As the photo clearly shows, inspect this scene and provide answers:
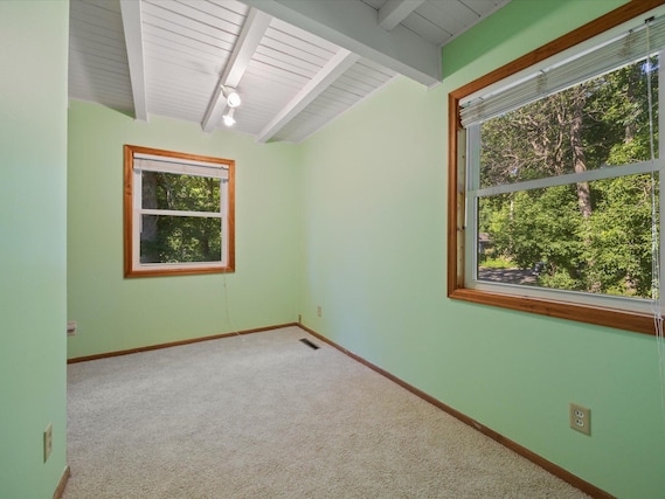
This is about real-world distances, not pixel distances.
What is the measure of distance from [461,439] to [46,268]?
7.38ft

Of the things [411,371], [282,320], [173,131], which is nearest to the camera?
[411,371]

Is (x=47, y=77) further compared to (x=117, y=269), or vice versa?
(x=117, y=269)

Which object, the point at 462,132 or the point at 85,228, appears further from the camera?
the point at 85,228

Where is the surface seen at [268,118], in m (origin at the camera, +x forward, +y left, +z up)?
(3.26, 0.71, 1.47)

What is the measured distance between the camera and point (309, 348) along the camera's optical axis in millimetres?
3187

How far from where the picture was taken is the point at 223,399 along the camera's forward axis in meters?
2.19

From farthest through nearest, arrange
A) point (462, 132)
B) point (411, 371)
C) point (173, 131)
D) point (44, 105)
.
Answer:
point (173, 131)
point (411, 371)
point (462, 132)
point (44, 105)

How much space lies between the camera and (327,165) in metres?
3.35

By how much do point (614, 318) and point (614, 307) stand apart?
10 cm

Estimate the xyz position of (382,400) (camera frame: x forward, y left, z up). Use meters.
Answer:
(2.13, -0.38, -1.12)

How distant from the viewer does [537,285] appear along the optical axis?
1608mm

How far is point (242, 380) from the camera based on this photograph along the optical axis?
2476 mm

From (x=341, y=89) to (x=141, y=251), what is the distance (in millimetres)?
2712

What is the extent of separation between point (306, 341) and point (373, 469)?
199cm

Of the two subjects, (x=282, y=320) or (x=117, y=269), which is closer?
(x=117, y=269)

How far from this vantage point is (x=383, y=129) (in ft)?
8.25

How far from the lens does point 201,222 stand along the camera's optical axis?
3.56 m

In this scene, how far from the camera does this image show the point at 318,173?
3.54 m

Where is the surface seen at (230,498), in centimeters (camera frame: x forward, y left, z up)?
(134, 46, -114)

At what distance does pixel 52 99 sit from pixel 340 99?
7.10 ft

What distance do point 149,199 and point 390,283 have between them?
2801mm

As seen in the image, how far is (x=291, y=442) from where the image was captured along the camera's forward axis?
5.58ft
